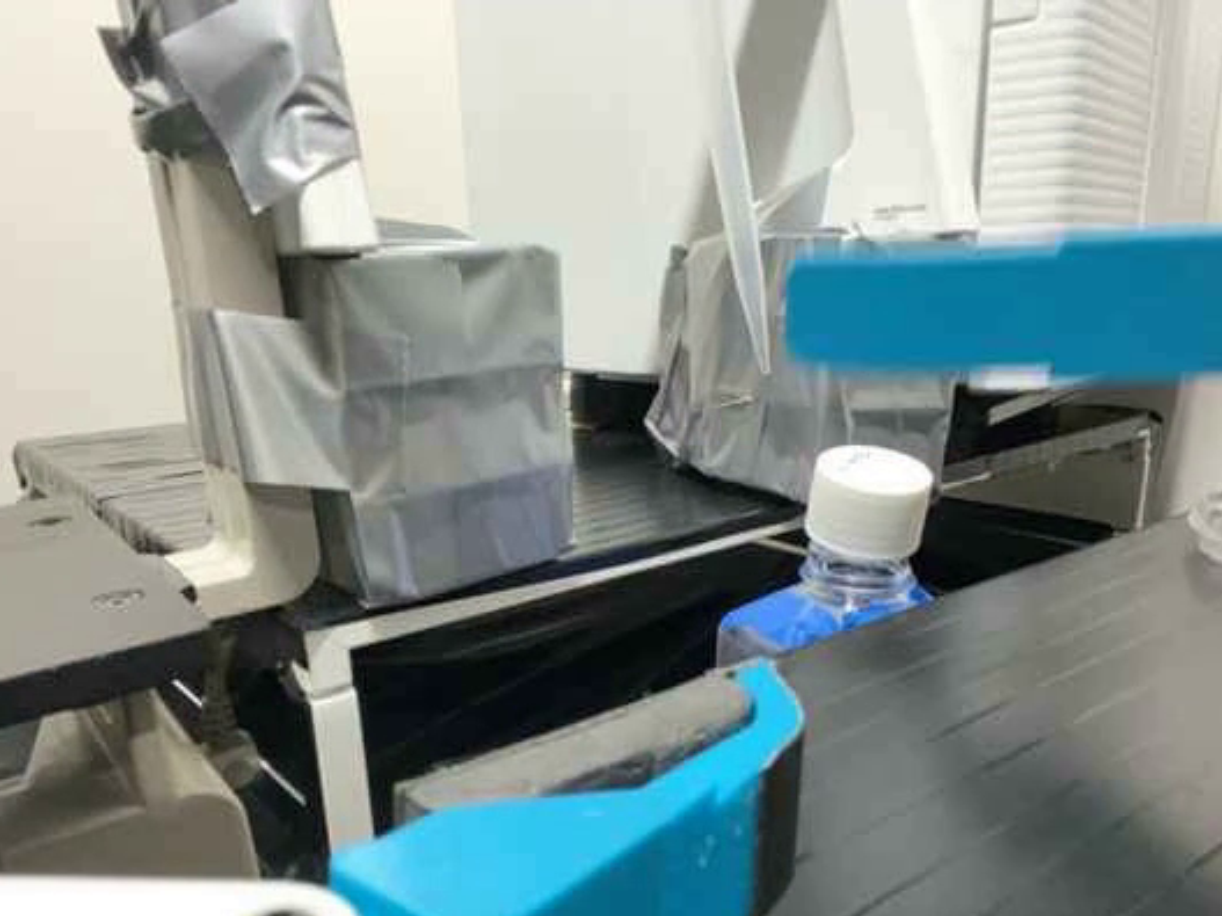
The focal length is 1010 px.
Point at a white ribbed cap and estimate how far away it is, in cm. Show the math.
Pixel: (870, 492)
Edge pixels: (810, 490), (923, 515)
Size in the image = √((923 - 810)² + (515 - 490)²) = 116 px
Real size ≈ 3.8 cm
Distance = focal length × real size / size in the image = 1010 × 3.8 / 116 = 33.1 cm
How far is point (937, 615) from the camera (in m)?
0.309
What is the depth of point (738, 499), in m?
0.468
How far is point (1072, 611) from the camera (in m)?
0.312
